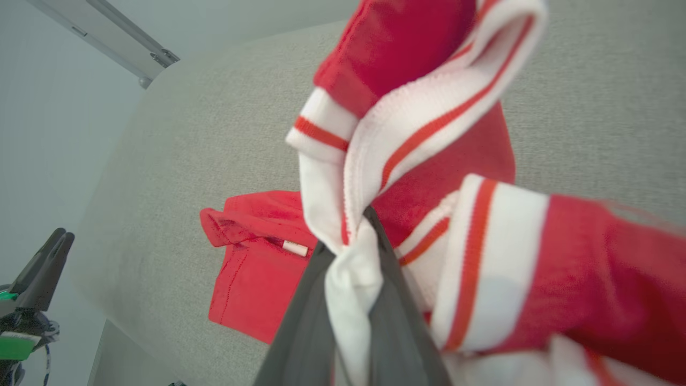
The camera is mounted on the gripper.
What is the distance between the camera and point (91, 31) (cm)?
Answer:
70.1
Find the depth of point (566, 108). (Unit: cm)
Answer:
19.3
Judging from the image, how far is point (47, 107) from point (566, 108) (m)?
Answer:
1.019
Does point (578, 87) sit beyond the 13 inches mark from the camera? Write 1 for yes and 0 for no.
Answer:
0
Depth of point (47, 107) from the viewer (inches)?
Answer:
24.6
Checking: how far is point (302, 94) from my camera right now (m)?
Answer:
0.317
